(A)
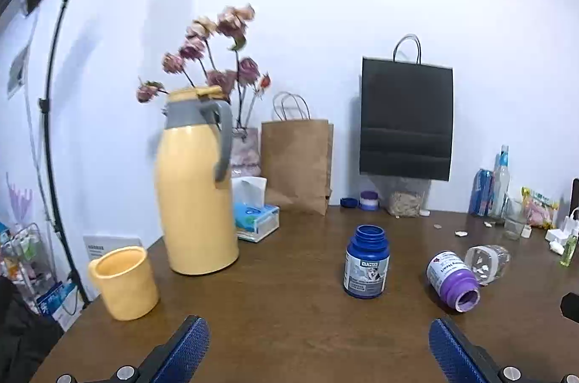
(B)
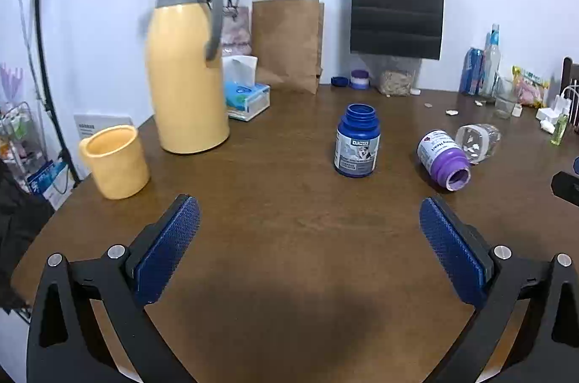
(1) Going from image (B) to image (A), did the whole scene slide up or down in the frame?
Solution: down
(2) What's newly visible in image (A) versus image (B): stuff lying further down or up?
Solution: up
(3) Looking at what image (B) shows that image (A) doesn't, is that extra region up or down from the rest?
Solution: down
